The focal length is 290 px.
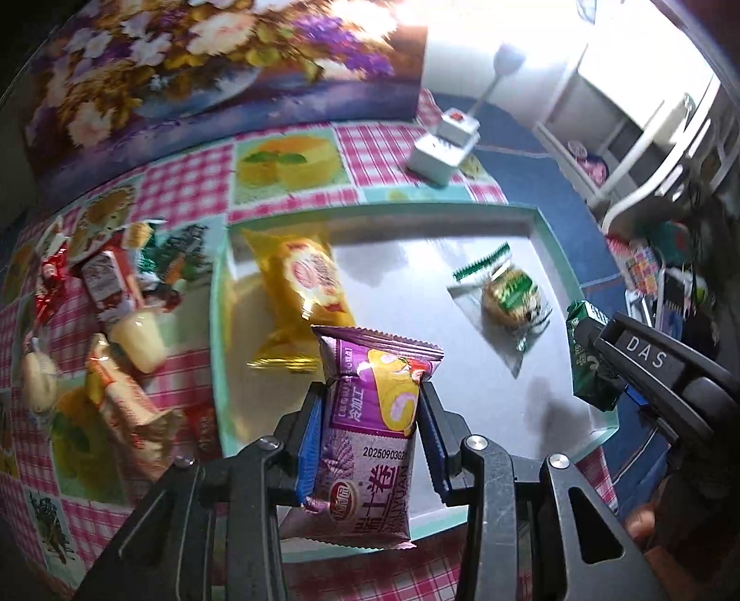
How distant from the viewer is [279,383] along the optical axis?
178 mm

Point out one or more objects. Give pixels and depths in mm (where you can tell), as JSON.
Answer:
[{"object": "clear-wrapped green pastry", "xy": [509, 296]}, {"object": "purple cake-roll packet", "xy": [370, 426], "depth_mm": 98}, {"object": "white power strip", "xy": [444, 148], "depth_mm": 251}, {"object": "flower painting", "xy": [185, 60]}, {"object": "white tray", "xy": [384, 217], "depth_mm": 221}, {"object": "yellow packet", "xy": [305, 282], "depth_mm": 158}]

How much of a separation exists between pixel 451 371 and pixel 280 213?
169 mm

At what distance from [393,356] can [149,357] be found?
166mm

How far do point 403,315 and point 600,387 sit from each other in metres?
0.147

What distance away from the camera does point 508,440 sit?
18.0cm

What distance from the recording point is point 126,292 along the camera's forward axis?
0.156 metres

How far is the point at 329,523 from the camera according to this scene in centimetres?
8.5

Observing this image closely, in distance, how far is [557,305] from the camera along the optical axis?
231 millimetres

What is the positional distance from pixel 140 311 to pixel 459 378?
0.235 meters

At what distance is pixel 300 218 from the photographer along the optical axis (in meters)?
0.200

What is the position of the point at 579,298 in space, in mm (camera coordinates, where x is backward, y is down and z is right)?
(-208, -17, 193)

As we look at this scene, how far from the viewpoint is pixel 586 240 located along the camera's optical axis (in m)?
0.282

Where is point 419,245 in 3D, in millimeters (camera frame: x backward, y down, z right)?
(-232, -60, 43)

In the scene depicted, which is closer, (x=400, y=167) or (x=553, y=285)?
(x=553, y=285)

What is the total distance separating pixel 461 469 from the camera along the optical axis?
0.071m

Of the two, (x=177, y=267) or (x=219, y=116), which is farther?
(x=219, y=116)
